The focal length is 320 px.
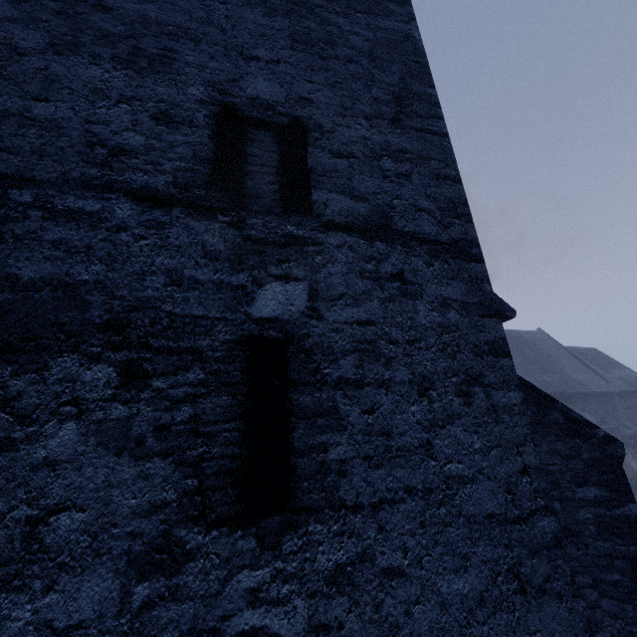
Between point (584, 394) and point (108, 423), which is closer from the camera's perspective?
point (108, 423)

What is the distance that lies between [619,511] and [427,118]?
509 cm

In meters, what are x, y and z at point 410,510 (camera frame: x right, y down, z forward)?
(0.46, 0.97, 1.61)

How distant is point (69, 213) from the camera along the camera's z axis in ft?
5.34

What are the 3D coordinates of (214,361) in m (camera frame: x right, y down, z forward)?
(-0.52, 0.22, 1.58)

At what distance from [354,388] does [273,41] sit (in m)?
2.79

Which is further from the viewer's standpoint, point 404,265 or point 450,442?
point 404,265

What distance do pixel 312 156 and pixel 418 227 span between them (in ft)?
2.99

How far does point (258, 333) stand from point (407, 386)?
0.90 meters

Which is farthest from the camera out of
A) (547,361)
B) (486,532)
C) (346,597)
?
(547,361)

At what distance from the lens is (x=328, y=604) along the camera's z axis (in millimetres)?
1374

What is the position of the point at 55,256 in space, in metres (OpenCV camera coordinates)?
(-1.27, -0.30, 1.54)

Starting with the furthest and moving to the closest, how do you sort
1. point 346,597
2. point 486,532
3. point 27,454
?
1. point 486,532
2. point 346,597
3. point 27,454

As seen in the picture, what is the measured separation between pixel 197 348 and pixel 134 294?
0.42 metres

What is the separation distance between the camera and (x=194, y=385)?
1.52m

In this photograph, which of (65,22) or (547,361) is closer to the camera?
(65,22)

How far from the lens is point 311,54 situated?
2641 mm

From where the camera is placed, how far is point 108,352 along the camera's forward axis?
1.46 meters

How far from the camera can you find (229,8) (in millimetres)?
2543

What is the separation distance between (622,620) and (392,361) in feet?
15.8

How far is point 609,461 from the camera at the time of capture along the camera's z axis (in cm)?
408

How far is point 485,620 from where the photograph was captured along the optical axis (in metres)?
1.53

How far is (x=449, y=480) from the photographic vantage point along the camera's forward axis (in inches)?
67.7
